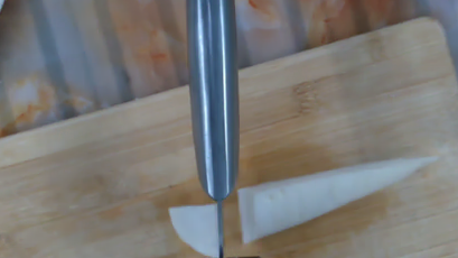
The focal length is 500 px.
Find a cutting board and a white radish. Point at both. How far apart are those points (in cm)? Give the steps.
Cutting board: pixel (65, 215), depth ≈ 32.3 cm
White radish: pixel (328, 199), depth ≈ 30.1 cm
Offset across the image ≈ 16.4 cm
Depth offset = 32.3 − 30.1 = 2.2 cm
Straight-line distance = √(offset across the image² + depth offset²) = √(16.4² + 2.2²) = 16.5 cm
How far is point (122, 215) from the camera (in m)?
0.322
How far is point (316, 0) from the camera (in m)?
0.332
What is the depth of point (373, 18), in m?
0.332
